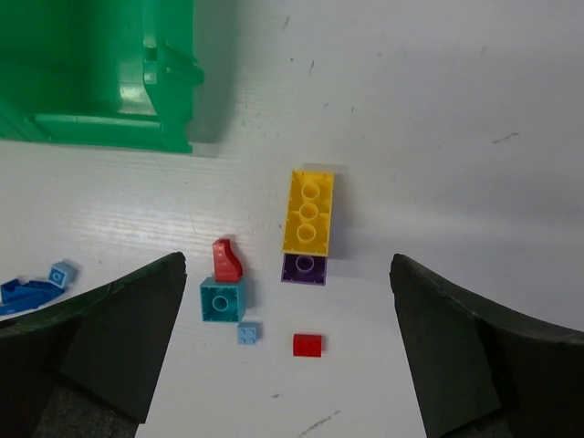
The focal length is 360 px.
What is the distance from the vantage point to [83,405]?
0.081 metres

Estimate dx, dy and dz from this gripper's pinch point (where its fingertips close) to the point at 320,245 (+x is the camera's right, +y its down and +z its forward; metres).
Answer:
(0.020, 0.000, 0.096)

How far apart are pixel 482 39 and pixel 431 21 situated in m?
0.038

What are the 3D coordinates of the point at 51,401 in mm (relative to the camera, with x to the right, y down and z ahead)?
(-50, 37, 71)

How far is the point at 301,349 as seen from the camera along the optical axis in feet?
0.990

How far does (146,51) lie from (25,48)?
104mm

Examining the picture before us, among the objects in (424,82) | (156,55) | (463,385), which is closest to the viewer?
(463,385)

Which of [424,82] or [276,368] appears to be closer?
[424,82]

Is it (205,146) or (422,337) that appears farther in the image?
(205,146)

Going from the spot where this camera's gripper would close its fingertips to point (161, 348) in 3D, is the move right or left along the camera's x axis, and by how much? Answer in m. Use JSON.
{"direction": "left", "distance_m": 0.043}

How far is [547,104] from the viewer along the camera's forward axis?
0.254 m

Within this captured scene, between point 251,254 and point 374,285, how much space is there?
0.342 feet

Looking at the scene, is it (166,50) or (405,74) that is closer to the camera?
(166,50)

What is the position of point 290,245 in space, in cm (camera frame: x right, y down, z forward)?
(-0.6, 2.0, 24.6)

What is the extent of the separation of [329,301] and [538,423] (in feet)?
0.792

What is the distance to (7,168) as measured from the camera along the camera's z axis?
30.4cm

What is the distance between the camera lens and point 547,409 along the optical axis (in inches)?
2.29

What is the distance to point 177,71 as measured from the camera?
0.220 metres

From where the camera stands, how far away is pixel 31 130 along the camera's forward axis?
24.9cm

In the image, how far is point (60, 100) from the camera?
264 millimetres

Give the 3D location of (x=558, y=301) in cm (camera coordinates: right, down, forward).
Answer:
(20.5, 6.7, 28.1)

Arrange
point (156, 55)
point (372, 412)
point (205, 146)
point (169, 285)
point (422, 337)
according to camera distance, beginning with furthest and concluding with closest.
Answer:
point (372, 412) > point (205, 146) > point (156, 55) > point (169, 285) > point (422, 337)

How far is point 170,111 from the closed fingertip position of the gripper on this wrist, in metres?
0.136

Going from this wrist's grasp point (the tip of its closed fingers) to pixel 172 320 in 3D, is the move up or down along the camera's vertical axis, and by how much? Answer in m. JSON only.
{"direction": "down", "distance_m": 0.021}

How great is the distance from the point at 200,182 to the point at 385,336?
0.654 ft

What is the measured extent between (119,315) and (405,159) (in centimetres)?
22.8

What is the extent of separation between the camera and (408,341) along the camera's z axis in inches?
4.91
